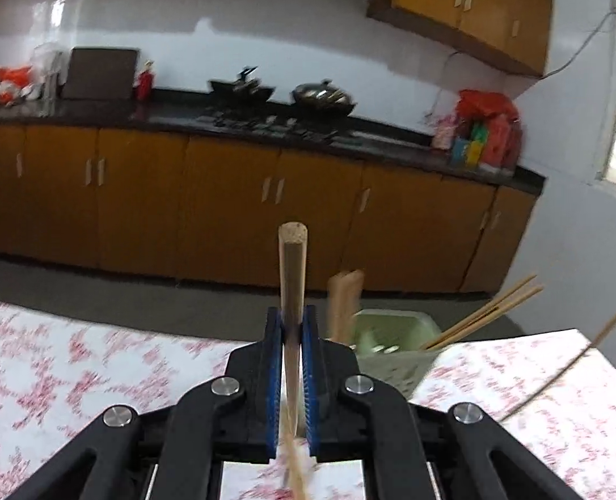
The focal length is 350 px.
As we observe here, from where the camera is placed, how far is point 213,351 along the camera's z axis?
434 millimetres

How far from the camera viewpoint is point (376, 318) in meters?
0.357

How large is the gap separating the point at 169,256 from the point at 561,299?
201.1cm

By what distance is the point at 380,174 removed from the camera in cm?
147.4

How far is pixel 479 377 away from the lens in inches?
19.48

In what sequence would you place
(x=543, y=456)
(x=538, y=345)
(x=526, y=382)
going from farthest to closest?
(x=538, y=345) > (x=526, y=382) > (x=543, y=456)

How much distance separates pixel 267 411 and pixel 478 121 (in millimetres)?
2226

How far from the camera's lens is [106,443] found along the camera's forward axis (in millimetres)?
52

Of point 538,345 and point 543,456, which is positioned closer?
point 543,456

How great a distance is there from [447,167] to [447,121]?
1.766 feet

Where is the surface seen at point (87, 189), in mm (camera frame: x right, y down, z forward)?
(-911, -240, 1228)

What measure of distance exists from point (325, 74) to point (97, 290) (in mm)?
1597

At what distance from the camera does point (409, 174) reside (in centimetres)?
150.4

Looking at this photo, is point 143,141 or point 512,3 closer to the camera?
point 143,141

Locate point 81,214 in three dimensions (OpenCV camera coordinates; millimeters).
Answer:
(-968, -143, 1268)

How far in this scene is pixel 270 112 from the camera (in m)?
1.603

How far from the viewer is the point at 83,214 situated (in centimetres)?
127.0

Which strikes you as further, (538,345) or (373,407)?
(538,345)

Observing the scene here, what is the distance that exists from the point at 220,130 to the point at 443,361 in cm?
112.6

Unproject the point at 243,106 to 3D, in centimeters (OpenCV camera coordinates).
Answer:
(-28.0, -63.0, 142.8)

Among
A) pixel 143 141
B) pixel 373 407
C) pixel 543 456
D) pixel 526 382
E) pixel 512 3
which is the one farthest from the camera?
pixel 512 3

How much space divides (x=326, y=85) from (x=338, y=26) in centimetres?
49.1

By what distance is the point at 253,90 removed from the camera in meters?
1.339
